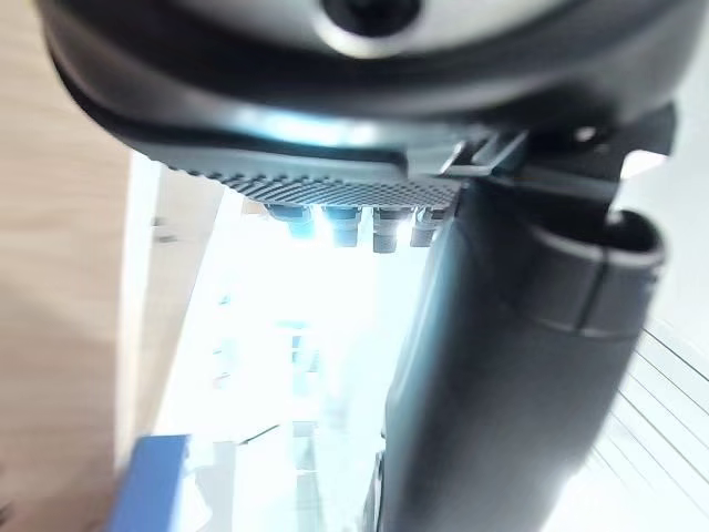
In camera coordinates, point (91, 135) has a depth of 17.6 cm.
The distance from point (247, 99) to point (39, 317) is 25.7 cm.
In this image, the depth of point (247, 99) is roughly 4.1 cm.
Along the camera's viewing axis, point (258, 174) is 6.1 cm out.
